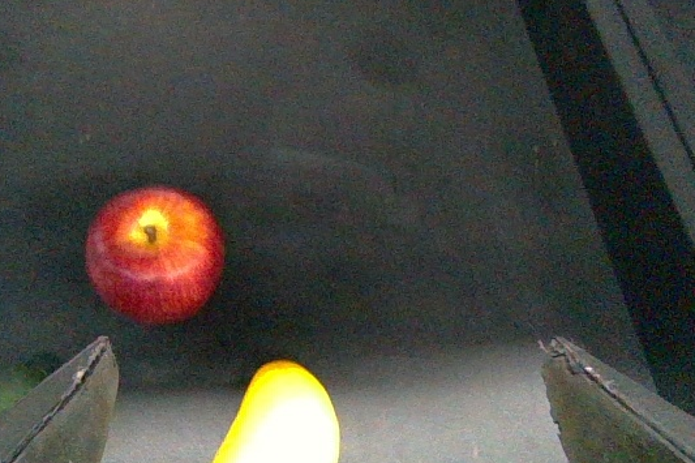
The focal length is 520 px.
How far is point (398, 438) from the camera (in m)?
0.306
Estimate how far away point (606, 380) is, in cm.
8.3
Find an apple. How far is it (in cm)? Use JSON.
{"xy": [157, 254], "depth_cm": 27.7}
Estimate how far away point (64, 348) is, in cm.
31.6
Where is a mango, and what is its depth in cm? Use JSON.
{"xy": [271, 450], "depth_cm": 25.5}
